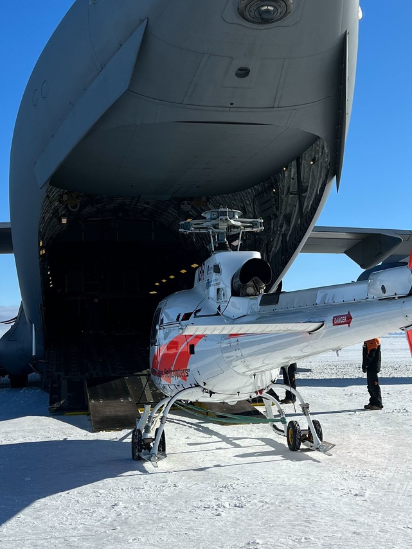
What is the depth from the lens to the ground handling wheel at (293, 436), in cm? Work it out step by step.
Edge pixels: (294, 420), (293, 451)
Physical size across the line of sight ~ 36.1 cm
Size in the image = sqrt((294 - 293)**2 + (451 - 420)**2) = 31 px
Focal length ~ 640 px
Depth = focal length * physical size / size in the image = 640 * 36.1 / 31 = 745.3 cm
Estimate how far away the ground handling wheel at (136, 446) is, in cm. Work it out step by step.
Edge pixels: (136, 427), (137, 460)
Physical size across the line of sight ~ 37.3 cm
Size in the image = sqrt((137 - 136)**2 + (460 - 427)**2) = 33 px
Depth = focal length * physical size / size in the image = 640 * 37.3 / 33 = 723.4 cm
